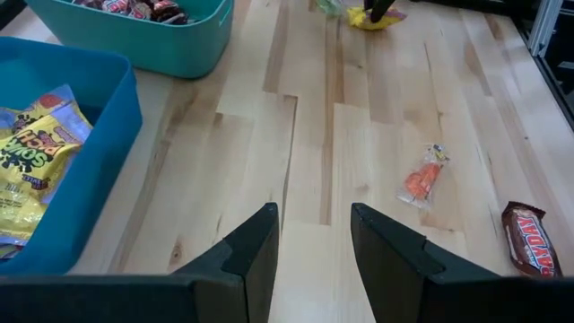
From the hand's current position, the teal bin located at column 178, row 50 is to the left.
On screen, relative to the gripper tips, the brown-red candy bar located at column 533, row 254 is lower.
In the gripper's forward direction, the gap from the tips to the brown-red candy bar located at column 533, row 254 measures 4.4 inches.
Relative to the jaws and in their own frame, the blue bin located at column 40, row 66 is 9.4 inches to the left, 1.9 inches up and 7.1 inches forward.
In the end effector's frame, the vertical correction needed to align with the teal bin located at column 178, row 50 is 2.5 inches up.
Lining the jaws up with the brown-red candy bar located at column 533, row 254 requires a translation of 7.9 inches to the right and 4.1 inches down.
